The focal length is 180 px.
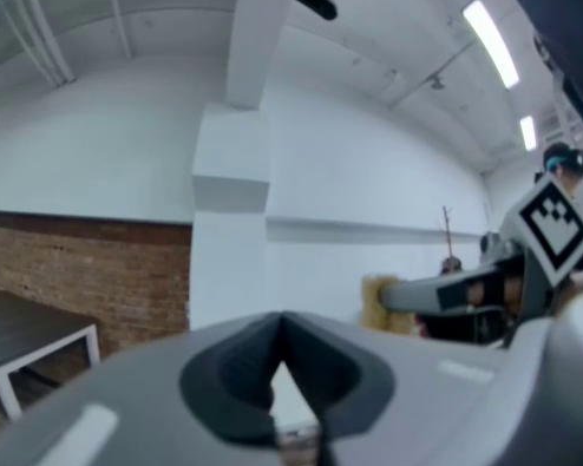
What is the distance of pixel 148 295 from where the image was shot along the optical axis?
89.8 centimetres

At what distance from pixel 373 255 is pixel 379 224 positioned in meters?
0.28

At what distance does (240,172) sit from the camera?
0.86 meters

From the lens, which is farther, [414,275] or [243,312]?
[414,275]

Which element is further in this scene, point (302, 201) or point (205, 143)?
point (302, 201)

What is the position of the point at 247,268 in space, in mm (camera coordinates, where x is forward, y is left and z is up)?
(950, 242, -197)

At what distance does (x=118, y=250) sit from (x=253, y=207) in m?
0.95

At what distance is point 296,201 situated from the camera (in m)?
1.18

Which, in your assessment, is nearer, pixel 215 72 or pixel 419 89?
pixel 215 72

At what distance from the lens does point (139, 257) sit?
914 millimetres

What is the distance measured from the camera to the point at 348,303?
4.373 feet

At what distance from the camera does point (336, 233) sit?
1410mm

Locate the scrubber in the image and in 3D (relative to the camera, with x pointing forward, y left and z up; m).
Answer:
(374, 302), at (0.154, -0.078, -0.065)

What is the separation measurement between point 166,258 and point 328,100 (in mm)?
1969

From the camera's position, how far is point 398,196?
1.55m

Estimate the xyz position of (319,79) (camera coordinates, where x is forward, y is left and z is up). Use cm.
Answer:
(154.2, -32.9, 165.6)

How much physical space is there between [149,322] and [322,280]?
122.1 cm

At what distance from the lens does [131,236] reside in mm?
908
